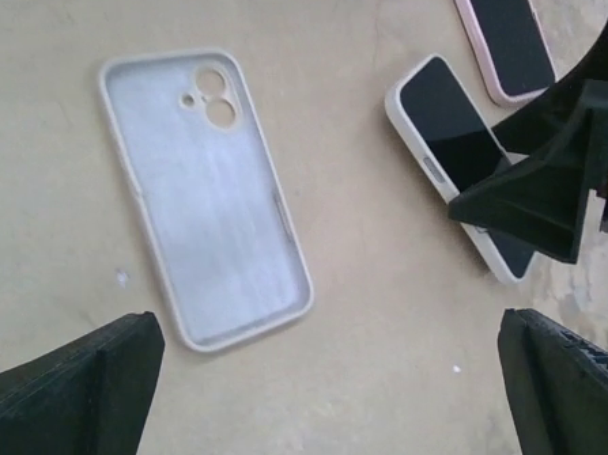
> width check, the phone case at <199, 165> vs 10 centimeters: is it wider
no
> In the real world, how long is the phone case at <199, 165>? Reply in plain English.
My estimate is 15.5 centimeters.
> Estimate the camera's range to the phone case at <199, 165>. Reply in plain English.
About 30.6 centimeters.
